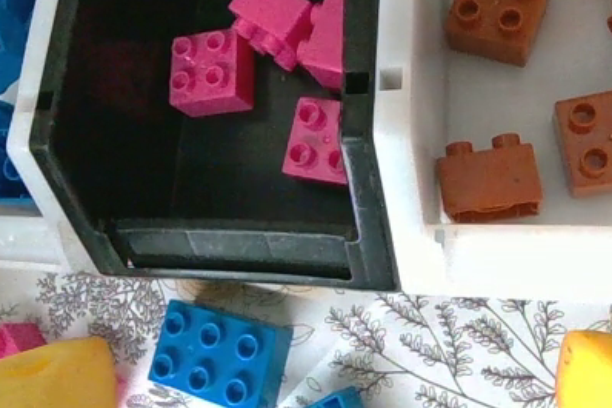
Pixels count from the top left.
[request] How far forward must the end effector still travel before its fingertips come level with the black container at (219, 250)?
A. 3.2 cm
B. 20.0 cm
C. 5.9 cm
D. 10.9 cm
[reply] D
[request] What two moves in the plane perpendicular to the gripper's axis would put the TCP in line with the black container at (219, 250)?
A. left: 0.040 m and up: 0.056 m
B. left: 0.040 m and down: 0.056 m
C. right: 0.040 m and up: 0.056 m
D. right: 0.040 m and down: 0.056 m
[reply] B
